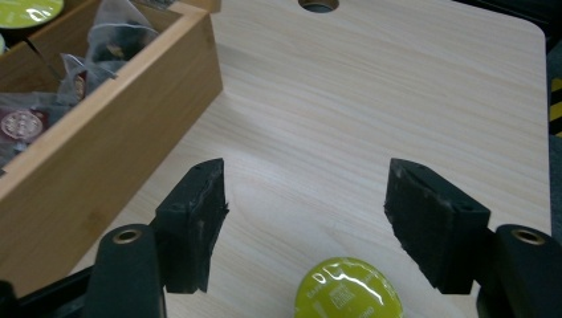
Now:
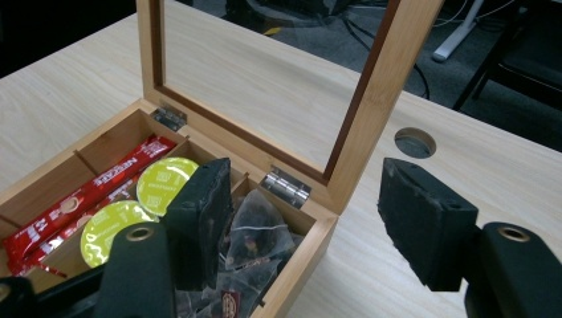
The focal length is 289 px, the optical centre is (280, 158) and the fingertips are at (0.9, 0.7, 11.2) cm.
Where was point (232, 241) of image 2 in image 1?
[93, 46]
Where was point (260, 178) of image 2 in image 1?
out of view
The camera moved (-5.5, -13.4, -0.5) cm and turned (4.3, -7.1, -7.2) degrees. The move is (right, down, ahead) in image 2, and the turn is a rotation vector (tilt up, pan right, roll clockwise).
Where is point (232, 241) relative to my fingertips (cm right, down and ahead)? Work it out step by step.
Match in image 1: (93, 46)
Lens distortion: small
Without the rotation = (93, 46) rotated by (-4.3, 7.1, 7.2) degrees = (157, 58)
Shift in y = 58 - 241 = -183 px
Pixels from centre = 58 - 158 = -100 px
Depth = (focal length × move down - pixels from centre × move ahead) / shift = (289 × (-13.4) - (-100) × (-0.5)) / (-183) = (-3872.6 - 50) / (-183) = -3922.6 / (-183) = 21.4 cm
Right of the camera = (x - centre x) × depth / focal length = (232 - 280) × 21.4 / 289 = -3.6 cm
Down from the camera = (y - centre y) × depth / focal length = (241 - 158) × 21.4 / 289 = 6.1 cm
From the fingertips = (right, down, depth) - fingertips = (-3.6, 6.1, 21.4) - (0.9, 0.7, 11.2) = (-4.5, 5.4, 10.2) cm
Between the fingers? no
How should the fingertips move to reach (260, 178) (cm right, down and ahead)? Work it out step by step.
Match in image 1: out of view, so can't triangulate
Estimated depth ≈ 23.5 cm
Right of the camera = (x - centre x) × depth / focal length = (260 - 280) × 23.5 / 289 = -1.6 cm
Down from the camera = (y - centre y) × depth / focal length = (178 - 158) × 23.5 / 289 = 1.6 cm
From the fingertips = (right, down, depth) - fingertips = (-1.6, 1.6, 23.5) - (0.9, 0.7, 11.2) = (-2.5, 0.9, 12.3) cm
Between the fingers? no
